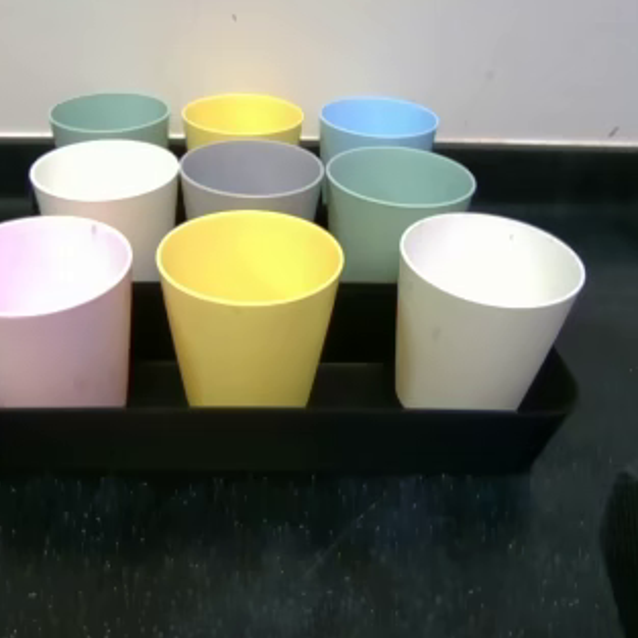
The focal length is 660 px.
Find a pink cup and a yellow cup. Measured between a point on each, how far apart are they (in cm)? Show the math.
Pink cup: pixel (31, 278), depth: about 29.7 cm
Yellow cup: pixel (249, 261), depth: about 31.6 cm
Difference across the image: about 9.8 cm
Depth difference = 31.6 - 29.7 = 1.9 cm
Distance = sqrt(difference across the image^2 + depth difference^2) = sqrt(9.8^2 + 1.9^2) = 10.0 cm
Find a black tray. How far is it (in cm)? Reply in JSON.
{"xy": [353, 433], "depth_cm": 28.2}
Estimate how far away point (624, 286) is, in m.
0.434
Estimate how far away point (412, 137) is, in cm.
41.5
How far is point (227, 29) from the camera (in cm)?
46.2
